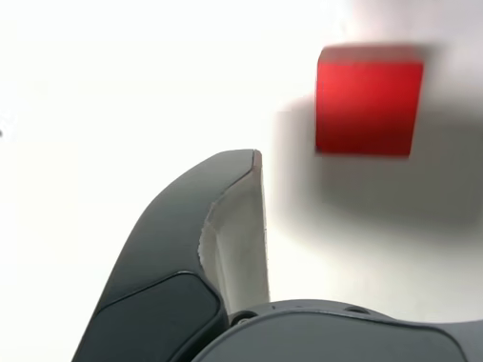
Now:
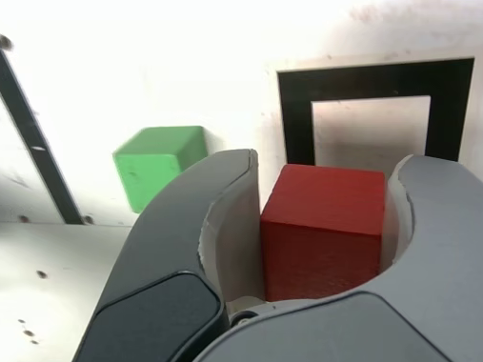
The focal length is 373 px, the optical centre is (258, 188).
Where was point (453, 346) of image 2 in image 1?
out of view
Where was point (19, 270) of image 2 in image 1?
out of view
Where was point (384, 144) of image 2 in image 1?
out of view
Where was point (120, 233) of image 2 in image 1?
out of view
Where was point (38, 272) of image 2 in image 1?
out of view
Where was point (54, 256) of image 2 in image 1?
out of view
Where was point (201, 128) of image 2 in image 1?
out of view
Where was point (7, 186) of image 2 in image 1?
out of view
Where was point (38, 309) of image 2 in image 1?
out of view
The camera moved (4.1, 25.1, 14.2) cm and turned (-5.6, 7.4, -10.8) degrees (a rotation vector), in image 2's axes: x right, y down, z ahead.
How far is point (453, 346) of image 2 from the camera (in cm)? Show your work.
Match in image 1: out of view, so can't triangulate
Depth: about 5.4 cm
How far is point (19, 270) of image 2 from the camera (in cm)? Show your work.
Match in image 1: out of view, so can't triangulate
Depth: about 35.3 cm
